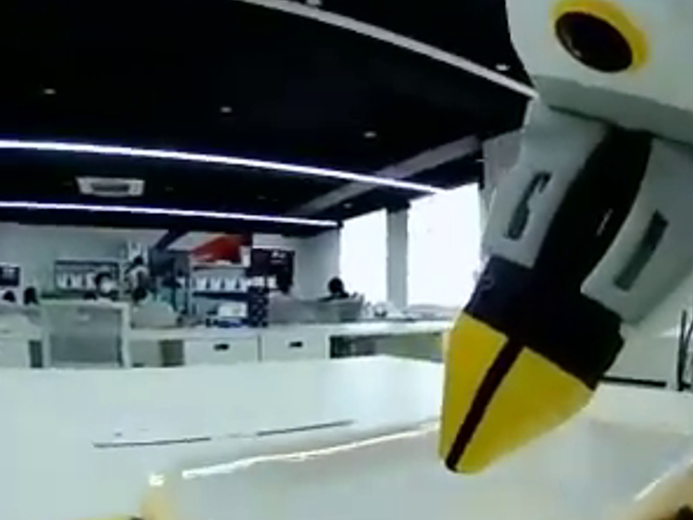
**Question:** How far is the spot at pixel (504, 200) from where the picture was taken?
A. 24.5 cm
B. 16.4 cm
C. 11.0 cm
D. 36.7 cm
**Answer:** B

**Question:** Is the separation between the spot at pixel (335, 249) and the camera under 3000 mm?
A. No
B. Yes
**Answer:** A

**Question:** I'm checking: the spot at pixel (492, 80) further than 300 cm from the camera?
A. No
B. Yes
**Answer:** B

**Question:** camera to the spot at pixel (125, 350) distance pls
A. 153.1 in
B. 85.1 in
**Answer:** B

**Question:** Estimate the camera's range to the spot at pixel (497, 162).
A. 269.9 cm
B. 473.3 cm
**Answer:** B

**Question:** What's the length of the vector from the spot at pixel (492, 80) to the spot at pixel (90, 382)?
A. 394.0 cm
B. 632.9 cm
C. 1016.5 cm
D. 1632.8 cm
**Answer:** A

